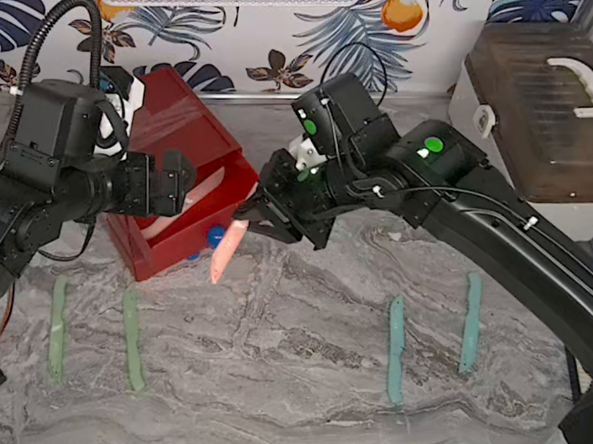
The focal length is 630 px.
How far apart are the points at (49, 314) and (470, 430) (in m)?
0.62
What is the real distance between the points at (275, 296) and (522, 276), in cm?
52.8
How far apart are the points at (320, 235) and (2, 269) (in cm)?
34.0
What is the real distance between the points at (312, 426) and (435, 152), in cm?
49.8
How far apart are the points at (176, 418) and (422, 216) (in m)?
0.50
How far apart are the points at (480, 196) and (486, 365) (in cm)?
53.3
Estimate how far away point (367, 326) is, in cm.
94.3
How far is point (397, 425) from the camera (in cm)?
85.4
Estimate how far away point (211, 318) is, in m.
0.95
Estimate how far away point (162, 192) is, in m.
0.63
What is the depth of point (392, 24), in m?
1.15
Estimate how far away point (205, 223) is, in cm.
80.1
